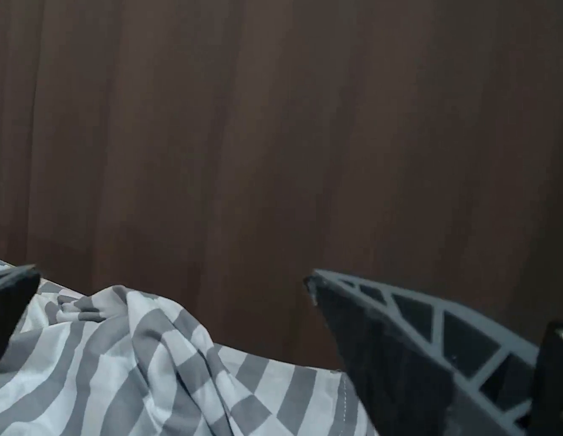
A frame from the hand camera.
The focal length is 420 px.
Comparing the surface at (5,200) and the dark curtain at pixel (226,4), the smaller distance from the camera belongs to the dark curtain at pixel (226,4).
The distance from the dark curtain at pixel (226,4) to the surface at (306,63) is eighteen centimetres.
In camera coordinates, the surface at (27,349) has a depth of twenty-one centimetres.
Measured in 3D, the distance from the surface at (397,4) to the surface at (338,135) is twenty-three centimetres.
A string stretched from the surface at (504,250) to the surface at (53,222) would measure ninety-three centimetres.
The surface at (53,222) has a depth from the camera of ninety-two centimetres.
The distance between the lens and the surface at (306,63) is seventy centimetres.
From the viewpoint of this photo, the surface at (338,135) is seventy-three centimetres away.
